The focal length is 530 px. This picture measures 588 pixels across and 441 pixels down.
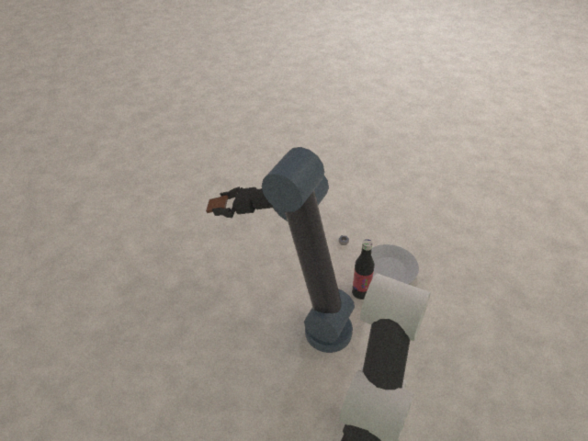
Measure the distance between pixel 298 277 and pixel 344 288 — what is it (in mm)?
160

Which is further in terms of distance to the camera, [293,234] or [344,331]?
[344,331]

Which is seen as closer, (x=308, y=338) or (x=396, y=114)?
(x=308, y=338)

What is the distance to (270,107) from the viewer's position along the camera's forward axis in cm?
253.8

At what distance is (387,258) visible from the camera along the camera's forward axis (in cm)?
181.1

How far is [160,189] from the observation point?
209.3cm

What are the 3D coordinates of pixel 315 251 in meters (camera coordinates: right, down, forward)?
(0.055, 0.078, 1.336)

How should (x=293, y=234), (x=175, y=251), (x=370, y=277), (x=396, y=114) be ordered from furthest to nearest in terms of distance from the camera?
(x=396, y=114)
(x=175, y=251)
(x=370, y=277)
(x=293, y=234)

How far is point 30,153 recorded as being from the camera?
227.3cm

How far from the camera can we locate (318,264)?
1362 mm

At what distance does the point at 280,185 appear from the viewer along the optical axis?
47.25 inches

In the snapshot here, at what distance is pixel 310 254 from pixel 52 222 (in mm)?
1127

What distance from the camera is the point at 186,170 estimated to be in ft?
7.16

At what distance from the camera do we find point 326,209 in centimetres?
200.3

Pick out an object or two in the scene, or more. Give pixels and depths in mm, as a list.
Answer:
- plate (394, 263): 1795 mm
- bottle (363, 271): 1595 mm

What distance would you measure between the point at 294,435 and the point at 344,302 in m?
0.38

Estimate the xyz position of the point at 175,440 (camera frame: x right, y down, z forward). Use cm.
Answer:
(-30.8, 57.0, 136.0)

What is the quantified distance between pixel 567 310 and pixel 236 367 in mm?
1044
